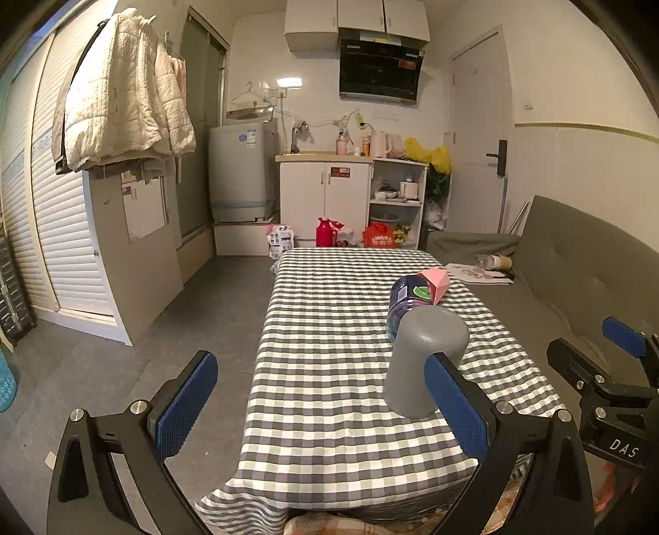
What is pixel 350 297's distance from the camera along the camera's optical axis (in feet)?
1.45

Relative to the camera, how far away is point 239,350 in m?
1.03

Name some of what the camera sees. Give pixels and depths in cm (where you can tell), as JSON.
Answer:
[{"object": "checked tablecloth", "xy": [330, 329], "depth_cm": 35.8}, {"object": "grey cup", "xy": [420, 362]}]

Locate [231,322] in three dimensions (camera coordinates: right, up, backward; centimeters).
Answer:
(-44.4, -20.2, -121.2)

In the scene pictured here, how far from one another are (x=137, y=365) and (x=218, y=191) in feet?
4.72

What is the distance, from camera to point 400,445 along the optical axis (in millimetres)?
192

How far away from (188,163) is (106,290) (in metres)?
1.10

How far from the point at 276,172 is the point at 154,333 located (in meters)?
1.55

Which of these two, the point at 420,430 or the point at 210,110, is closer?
the point at 420,430

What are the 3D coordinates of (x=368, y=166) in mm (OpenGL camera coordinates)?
(374, 895, -1807)

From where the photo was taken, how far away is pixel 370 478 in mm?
164

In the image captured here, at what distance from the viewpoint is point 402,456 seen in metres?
0.18

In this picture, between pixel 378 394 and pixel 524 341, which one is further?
pixel 524 341

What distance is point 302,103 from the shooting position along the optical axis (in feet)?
6.25

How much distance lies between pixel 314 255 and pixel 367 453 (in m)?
0.49

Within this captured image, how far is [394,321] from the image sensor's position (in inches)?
12.38

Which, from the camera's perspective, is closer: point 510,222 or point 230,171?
point 510,222

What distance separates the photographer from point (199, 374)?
0.285 feet
